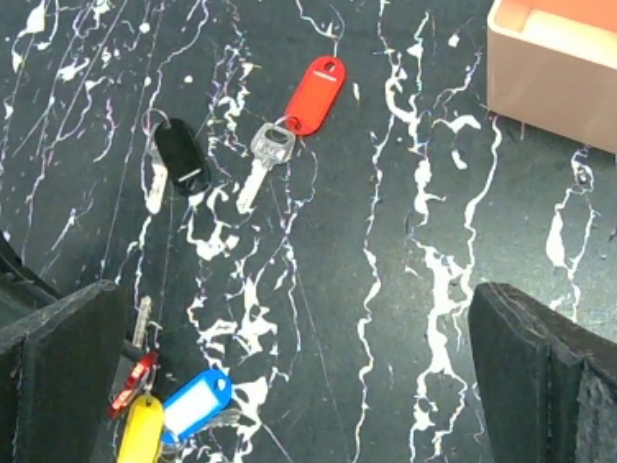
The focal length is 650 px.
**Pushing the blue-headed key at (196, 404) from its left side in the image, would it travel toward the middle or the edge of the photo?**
the middle

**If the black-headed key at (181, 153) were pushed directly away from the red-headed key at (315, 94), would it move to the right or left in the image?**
left

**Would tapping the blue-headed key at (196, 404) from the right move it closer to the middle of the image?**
no

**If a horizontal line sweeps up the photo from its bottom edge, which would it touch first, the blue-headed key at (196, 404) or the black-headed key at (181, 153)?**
the blue-headed key

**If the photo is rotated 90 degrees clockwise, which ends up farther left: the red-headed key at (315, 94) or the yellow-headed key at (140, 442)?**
the yellow-headed key

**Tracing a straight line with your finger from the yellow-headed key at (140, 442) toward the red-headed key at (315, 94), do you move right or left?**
right

